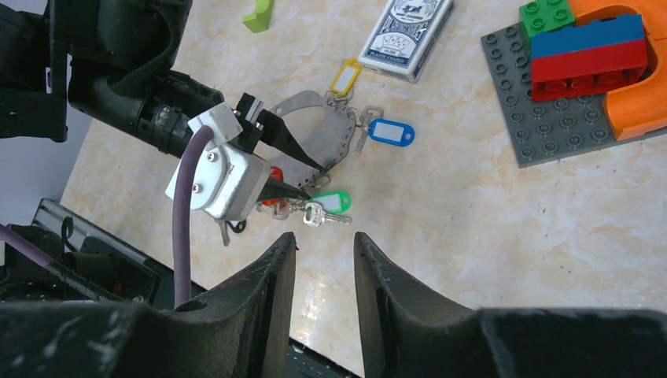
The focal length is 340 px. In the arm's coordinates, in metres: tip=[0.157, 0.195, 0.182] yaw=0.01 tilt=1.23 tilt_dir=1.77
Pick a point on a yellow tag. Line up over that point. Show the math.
Yellow tag: pixel (344, 77)
Where the gripper would land: (422, 269)
Error right in the image ≈ -0.066 m
Error up in the image ≈ 0.211 m
Image right, in the arm's axes = (cos(yaw), sin(yaw)) = (cos(0.01), sin(0.01)) = (1.000, 0.010)
Image up, in the arm's axes = (-sin(yaw), cos(yaw)) = (-0.010, 1.000)
Move = error right × image right + error up × image up = -0.066 × (1.000, 0.010) + 0.211 × (-0.010, 1.000) = (-0.068, 0.210) m
Target = tip + move = (0.157, 0.195) + (-0.068, 0.210) = (0.089, 0.405) m
Distance to move = √((-0.068)² + 0.210²) = 0.221 m
Lined up before the move (within 0.02 m)? 0.221 ≥ 0.02, so no
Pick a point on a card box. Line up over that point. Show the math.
Card box: pixel (404, 31)
Where the gripper would land: (422, 269)
Error right in the image ≈ 0.009 m (measured in the arm's xy plane; from this camera angle, the point appears left of the landing spot)
Error up in the image ≈ 0.227 m
Image right, in the arm's axes = (cos(yaw), sin(yaw)) = (cos(0.01), sin(0.01)) = (1.000, 0.010)
Image up, in the arm's axes = (-sin(yaw), cos(yaw)) = (-0.010, 1.000)
Move = error right × image right + error up × image up = 0.009 × (1.000, 0.010) + 0.227 × (-0.010, 1.000) = (0.007, 0.227) m
Target = tip + move = (0.157, 0.195) + (0.007, 0.227) = (0.164, 0.422) m
Distance to move = √(0.007² + 0.227²) = 0.227 m
Lined up before the move (within 0.02 m)? 0.227 ≥ 0.02, so no
